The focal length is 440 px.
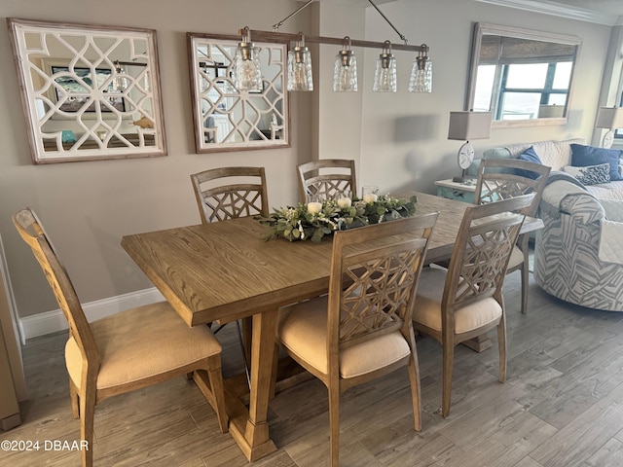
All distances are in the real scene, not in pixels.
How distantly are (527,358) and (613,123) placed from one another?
4374 millimetres

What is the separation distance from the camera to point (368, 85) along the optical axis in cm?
370

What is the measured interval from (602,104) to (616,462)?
5.92 meters

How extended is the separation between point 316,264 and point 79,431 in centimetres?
134

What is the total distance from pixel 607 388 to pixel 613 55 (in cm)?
554

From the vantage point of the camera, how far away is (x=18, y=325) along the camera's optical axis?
2652mm

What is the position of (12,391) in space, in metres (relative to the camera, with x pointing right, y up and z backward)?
(-1.34, -0.71, -1.96)

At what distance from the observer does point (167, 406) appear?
2160 mm

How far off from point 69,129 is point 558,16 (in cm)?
530

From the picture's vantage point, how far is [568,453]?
187 cm

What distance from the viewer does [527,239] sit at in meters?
2.95

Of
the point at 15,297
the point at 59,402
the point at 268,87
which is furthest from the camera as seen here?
the point at 268,87

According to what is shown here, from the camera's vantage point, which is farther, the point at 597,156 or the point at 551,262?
the point at 597,156

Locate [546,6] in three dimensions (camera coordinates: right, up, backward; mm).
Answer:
(2553, 2468, -4766)

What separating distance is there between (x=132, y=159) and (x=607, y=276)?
3.19 m

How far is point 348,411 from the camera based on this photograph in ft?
6.98

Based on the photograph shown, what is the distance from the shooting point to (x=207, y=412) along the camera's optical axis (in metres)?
2.12

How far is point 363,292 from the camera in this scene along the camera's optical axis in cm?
164

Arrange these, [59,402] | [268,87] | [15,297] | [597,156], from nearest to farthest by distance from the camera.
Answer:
[59,402], [15,297], [268,87], [597,156]

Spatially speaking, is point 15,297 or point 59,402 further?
point 15,297

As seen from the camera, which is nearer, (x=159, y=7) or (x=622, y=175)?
(x=159, y=7)

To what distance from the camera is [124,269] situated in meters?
2.97

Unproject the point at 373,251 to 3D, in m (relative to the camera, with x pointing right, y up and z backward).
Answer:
(0.22, -0.06, -1.54)
